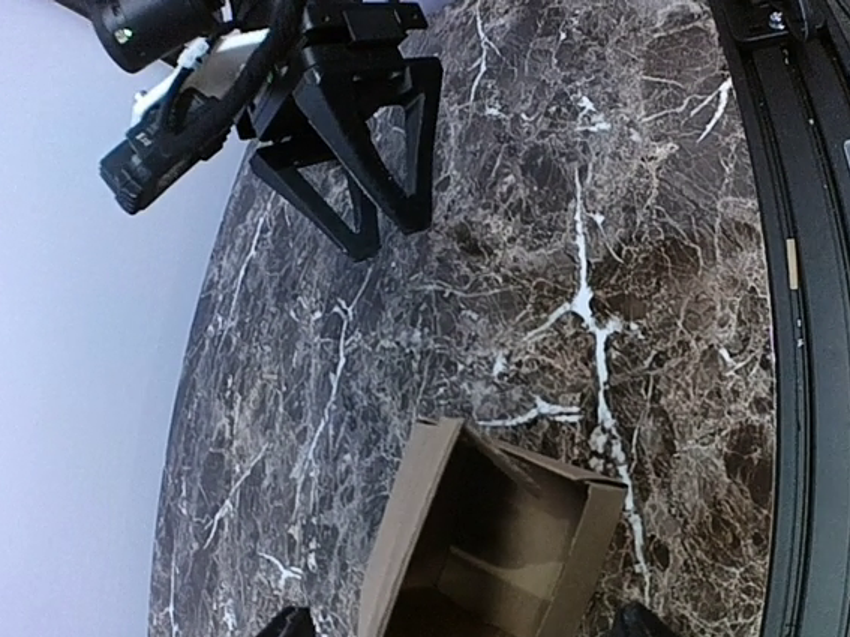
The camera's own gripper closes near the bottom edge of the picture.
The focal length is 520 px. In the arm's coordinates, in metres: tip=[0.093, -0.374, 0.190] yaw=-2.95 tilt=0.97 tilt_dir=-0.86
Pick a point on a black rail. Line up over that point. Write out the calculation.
Black rail: pixel (829, 376)
Where the gripper would land: (676, 574)
Offset right in the picture ≈ 0.091 m
Offset up in the picture ≈ 0.083 m
Picture right, in the arm's axes = (cos(yaw), sin(yaw)) = (cos(-2.95), sin(-2.95)) = (-0.982, -0.190)
Picture up, in the arm's axes = (-sin(yaw), cos(yaw)) = (0.190, -0.982)
Move = offset right × picture right + offset up × picture up = 0.091 × (-0.982, -0.190) + 0.083 × (0.190, -0.982) = (-0.074, -0.099) m
New position = tip + move = (0.093, -0.374) + (-0.074, -0.099) = (0.019, -0.473) m
Distance to move = √((-0.074)² + (-0.099)²) = 0.124 m
Lined up before moving (within 0.02 m)? 0.124 ≥ 0.02, so no
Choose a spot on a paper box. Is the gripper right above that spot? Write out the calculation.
Paper box: pixel (492, 570)
Where the gripper would land: (676, 574)
Offset right in the picture ≈ -0.111 m
Offset up in the picture ≈ 0.007 m
Picture right, in the arm's axes = (cos(yaw), sin(yaw)) = (cos(-2.95), sin(-2.95)) = (-0.982, -0.190)
Picture up, in the arm's axes = (-sin(yaw), cos(yaw)) = (0.190, -0.982)
Move = offset right × picture right + offset up × picture up = -0.111 × (-0.982, -0.190) + 0.007 × (0.190, -0.982) = (0.110, 0.014) m
New position = tip + move = (0.093, -0.374) + (0.110, 0.014) = (0.203, -0.360) m
Distance to move = √(0.110² + 0.014²) = 0.111 m
Lined up (within 0.02 m)? 0.111 ≥ 0.02, so no
